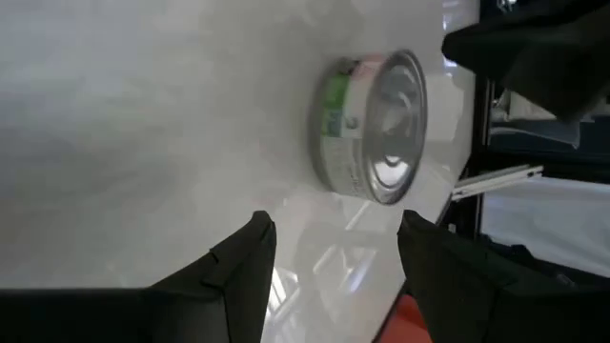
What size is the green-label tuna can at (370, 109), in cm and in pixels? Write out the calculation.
True span ≈ 7.4 cm
Endpoints: (359, 197), (377, 55)
Span in the image = √((377 - 359)² + (197 - 55)²) = 143 px
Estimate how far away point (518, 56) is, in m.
0.163
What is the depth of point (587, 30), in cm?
14.7
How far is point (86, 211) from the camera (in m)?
0.088
